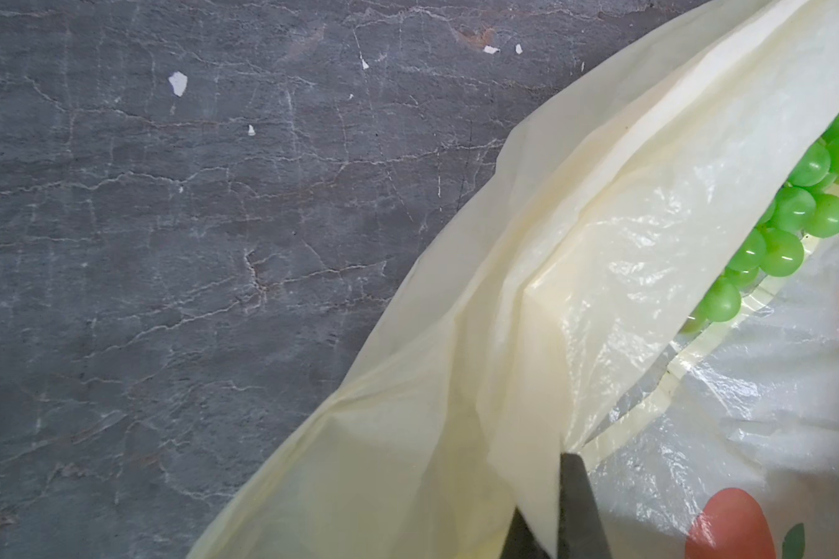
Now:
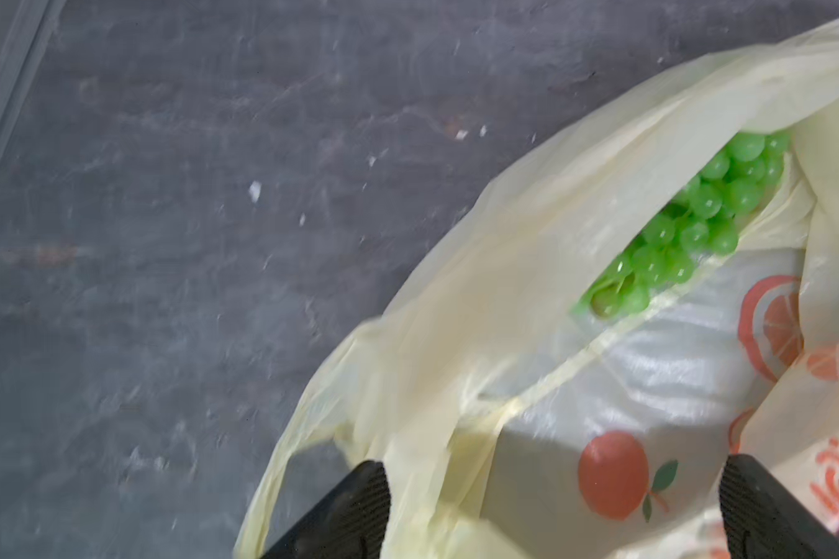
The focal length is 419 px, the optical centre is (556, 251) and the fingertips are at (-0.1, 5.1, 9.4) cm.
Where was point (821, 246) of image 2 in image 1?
out of view
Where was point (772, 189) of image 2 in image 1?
out of view
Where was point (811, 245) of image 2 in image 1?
out of view
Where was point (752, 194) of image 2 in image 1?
out of view
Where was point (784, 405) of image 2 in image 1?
out of view
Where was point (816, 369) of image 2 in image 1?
out of view
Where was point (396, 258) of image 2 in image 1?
[394, 196]
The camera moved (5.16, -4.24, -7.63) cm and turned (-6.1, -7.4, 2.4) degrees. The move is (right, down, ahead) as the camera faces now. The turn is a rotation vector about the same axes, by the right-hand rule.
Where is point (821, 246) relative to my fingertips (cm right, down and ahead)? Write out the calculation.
Same point in image 1: out of view, so can't triangulate
Depth by eye: about 26.3 cm
Right of the camera = (x - centre x) * depth / focal length = (821 - 556) * 26.3 / 419 = 16.6 cm
Down from the camera = (y - centre y) * depth / focal length = (246 - 251) * 26.3 / 419 = -0.3 cm
Offset = (right, down, depth) - fingertips = (16.6, -0.3, 26.3) - (-0.1, 5.1, 9.4) = (16.7, -5.4, 16.9) cm
Would closing now pinch that exact spot? no
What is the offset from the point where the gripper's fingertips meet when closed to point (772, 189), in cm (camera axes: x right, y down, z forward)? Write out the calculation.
Same point in image 1: out of view, so can't triangulate
Depth by eye: about 25.4 cm
Right of the camera: about 13.1 cm
Down from the camera: about -3.5 cm
Offset = (right, down, depth) - fingertips = (13.1, -3.5, 25.4) - (-0.1, 5.1, 9.4) = (13.2, -8.6, 16.0) cm
Would closing now pinch that exact spot? no
